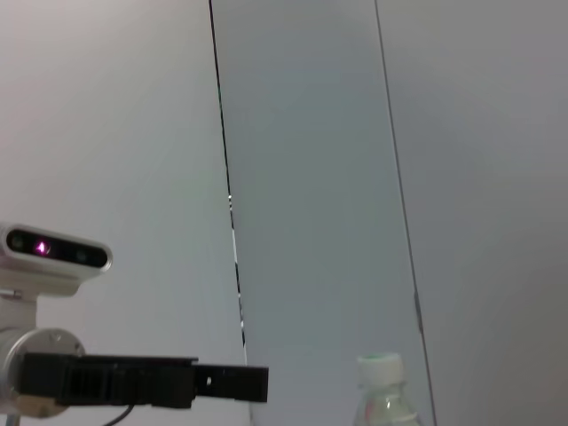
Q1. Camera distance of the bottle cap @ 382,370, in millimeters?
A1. 365 mm

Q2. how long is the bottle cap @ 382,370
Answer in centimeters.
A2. 3.0 cm

